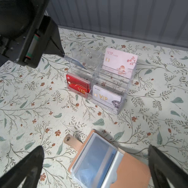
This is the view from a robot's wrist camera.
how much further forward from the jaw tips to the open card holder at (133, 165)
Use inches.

2.5 in

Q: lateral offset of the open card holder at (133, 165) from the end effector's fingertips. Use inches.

3.0 in to the right

